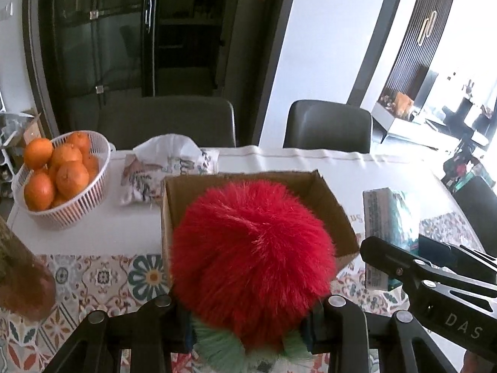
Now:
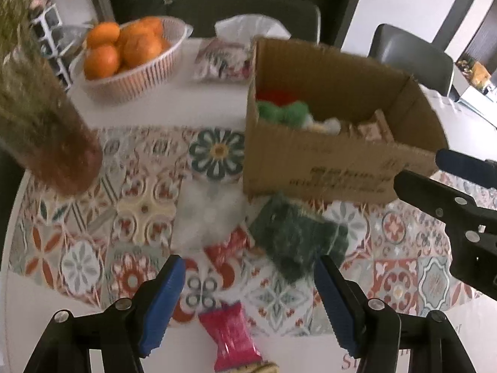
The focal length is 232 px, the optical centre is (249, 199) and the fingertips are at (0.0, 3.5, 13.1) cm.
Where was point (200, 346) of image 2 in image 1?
out of view
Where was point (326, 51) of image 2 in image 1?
[230, 177]
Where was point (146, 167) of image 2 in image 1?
[95, 296]
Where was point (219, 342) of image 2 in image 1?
out of view
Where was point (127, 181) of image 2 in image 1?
[81, 309]
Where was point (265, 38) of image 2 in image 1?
[174, 177]
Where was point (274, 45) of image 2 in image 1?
[182, 181]
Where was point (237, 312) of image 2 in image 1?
out of view
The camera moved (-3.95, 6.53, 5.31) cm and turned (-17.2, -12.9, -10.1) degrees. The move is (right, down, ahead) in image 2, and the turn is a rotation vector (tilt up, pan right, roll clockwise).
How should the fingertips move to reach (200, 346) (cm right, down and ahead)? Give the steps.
Match in image 1: out of view, so can't triangulate
Depth ≈ 23.4 cm
Right of the camera ≈ -5.9 cm
Down from the camera ≈ 17.5 cm
From the fingertips = (right, down, depth) − fingertips = (-5.9, 17.5, 23.4) − (0.0, 3.5, 13.1) = (-5.9, 14.0, 10.3) cm
Between the fingers? no
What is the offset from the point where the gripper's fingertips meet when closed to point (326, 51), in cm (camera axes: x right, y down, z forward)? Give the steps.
Match in image 1: (230, 177)
Lens distortion: too large to triangulate
Depth ≈ 23.2 cm
Right of the camera ≈ 9.4 cm
Down from the camera ≈ -18.2 cm
From the fingertips = (right, down, depth) − fingertips = (9.4, -18.2, 23.2) − (0.0, 3.5, 13.1) = (9.4, -21.7, 10.1) cm
Between the fingers? no
